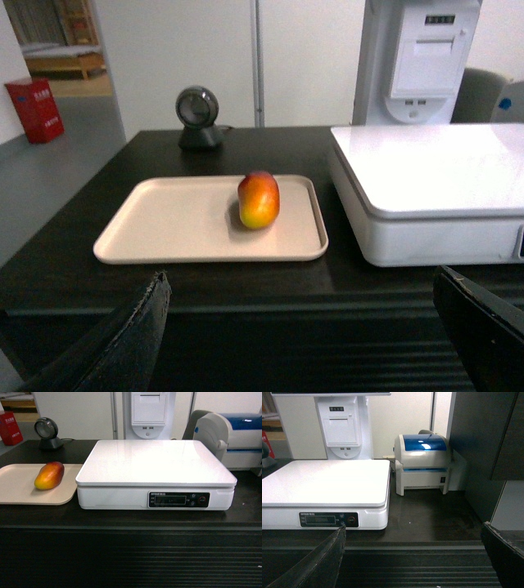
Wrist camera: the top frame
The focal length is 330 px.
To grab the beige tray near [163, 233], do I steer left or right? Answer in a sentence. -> From the hand's current position, the beige tray near [163, 233] is to the left.
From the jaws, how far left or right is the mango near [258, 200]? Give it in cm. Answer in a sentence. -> The sideways correction needed to align the end effector with the mango near [258, 200] is 2.4 cm to the left.
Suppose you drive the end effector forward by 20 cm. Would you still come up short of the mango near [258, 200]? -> Yep.
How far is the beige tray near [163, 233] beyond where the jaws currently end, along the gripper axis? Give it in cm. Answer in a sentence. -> Along where the gripper points, the separation between its tips and the beige tray near [163, 233] is 30.5 cm.
